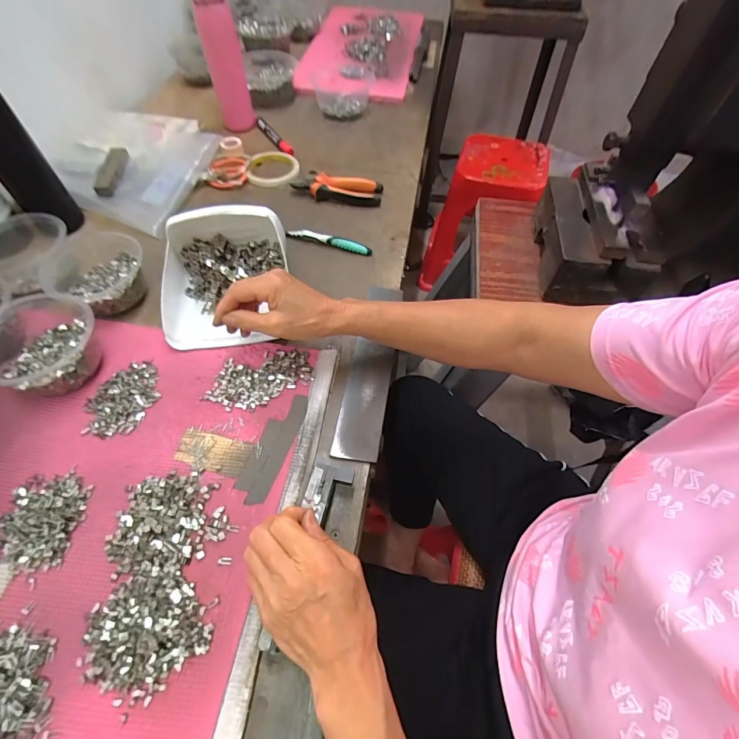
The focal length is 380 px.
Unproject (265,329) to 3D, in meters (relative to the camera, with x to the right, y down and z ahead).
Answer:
(-0.105, -0.040, 0.387)

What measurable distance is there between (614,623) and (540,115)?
6.305ft

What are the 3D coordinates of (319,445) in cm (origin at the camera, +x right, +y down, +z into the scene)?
(-5.3, 8.1, 41.1)

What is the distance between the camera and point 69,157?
0.67 m

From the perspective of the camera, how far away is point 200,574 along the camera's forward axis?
332mm

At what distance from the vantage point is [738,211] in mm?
463

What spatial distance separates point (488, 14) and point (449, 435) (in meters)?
1.35

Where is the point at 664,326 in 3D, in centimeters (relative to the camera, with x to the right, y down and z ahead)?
(21.7, -3.2, 28.3)

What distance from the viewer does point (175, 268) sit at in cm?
50.3

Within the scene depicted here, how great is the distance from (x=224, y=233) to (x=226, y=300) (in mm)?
187

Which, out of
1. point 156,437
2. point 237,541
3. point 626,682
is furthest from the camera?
point 156,437

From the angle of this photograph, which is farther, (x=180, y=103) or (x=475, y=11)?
(x=475, y=11)

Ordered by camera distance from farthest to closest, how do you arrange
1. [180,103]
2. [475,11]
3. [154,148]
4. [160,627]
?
[475,11] → [180,103] → [154,148] → [160,627]

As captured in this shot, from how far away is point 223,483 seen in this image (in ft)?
1.23

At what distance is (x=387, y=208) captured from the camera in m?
0.63

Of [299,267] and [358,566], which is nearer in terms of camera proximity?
[358,566]

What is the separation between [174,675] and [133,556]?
3.86 inches

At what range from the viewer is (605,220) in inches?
20.53

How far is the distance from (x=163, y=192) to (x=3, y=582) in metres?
0.56

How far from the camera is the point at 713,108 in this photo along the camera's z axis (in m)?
0.39

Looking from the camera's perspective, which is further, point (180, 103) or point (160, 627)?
point (180, 103)

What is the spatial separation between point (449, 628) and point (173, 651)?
0.34 meters

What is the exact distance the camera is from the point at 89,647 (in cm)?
30.1
